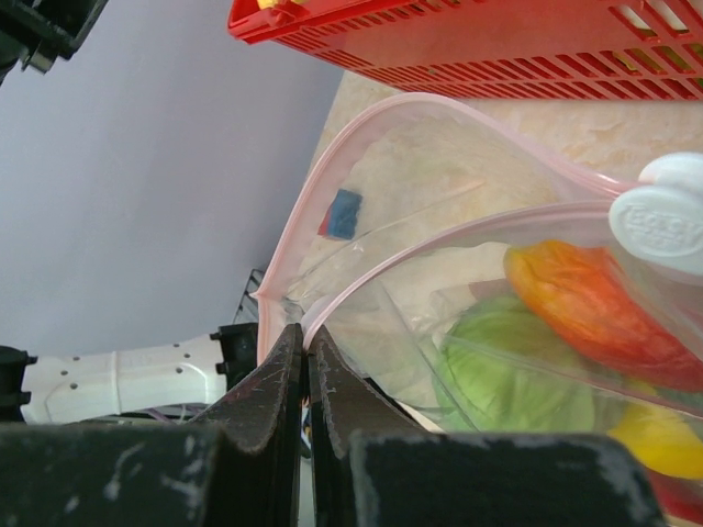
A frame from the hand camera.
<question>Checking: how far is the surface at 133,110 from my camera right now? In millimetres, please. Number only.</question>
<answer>666</answer>
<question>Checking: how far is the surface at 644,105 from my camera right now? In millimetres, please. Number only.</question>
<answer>375</answer>
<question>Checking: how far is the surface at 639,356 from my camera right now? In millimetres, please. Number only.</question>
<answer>211</answer>
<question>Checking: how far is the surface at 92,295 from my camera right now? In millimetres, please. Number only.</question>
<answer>722</answer>
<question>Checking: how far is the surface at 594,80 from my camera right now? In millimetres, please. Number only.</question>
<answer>342</answer>
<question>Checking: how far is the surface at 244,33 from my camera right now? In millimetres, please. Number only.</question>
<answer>431</answer>
